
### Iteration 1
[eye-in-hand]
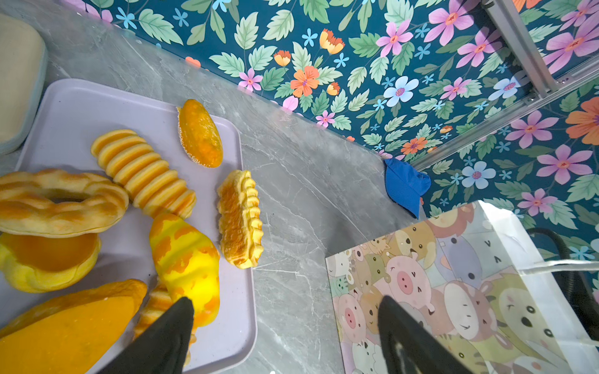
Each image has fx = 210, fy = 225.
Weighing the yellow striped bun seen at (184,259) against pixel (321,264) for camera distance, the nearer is the yellow striped bun seen at (184,259).
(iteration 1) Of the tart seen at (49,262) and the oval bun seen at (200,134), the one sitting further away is the oval bun.

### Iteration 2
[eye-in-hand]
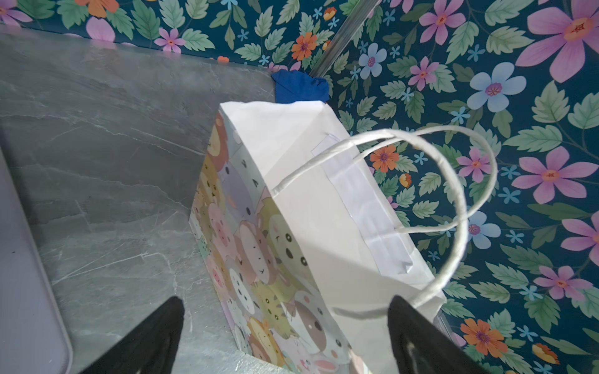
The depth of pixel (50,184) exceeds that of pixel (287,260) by 14.3 centimeters.

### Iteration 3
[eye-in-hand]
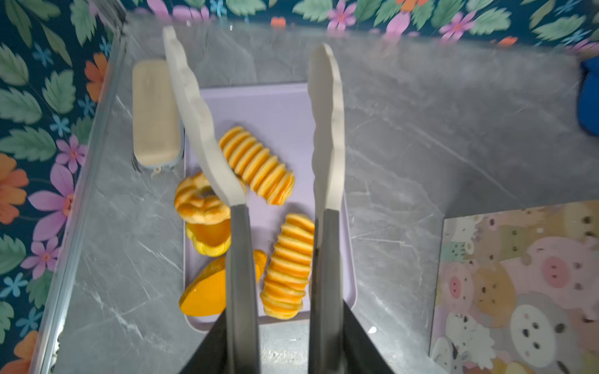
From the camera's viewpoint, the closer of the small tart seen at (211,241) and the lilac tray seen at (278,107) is the small tart.
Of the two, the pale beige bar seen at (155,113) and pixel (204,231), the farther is the pale beige bar seen at (155,113).
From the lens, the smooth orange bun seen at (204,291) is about 28.5 centimeters away.
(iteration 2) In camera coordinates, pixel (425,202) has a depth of 58.1 centimeters.
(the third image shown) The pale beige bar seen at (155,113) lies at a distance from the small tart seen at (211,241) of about 21.9 centimeters.
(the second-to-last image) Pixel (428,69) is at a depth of 51.7 centimeters.
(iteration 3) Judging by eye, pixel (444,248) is 34.7 centimeters from the camera.
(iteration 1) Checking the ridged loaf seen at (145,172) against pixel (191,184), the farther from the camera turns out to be pixel (191,184).
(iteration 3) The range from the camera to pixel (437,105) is 40.8 centimeters.
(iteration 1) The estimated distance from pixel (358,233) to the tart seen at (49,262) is 50.5 centimeters.
